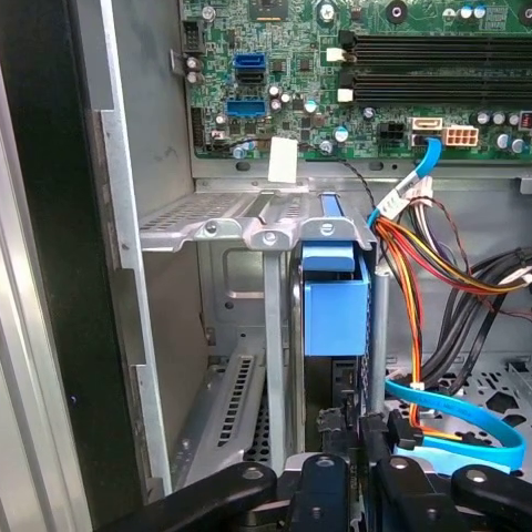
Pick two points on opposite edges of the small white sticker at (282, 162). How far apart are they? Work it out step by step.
Real size ~ 2.2 cm
Edges: (282, 182), (284, 139)
Size in the image = sqrt((284 - 282)**2 + (182 - 139)**2) = 43 px
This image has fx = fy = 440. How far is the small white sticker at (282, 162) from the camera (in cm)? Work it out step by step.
Depth = focal length * real size / size in the image = 440 * 2.2 / 43 = 22.5 cm
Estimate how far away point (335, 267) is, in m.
0.139
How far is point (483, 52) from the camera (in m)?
0.250
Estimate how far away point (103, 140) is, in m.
0.122
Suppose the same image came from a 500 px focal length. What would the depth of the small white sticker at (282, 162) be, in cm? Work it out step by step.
Depth = focal length * real size / size in the image = 500 * 2.2 / 43 = 25.6 cm
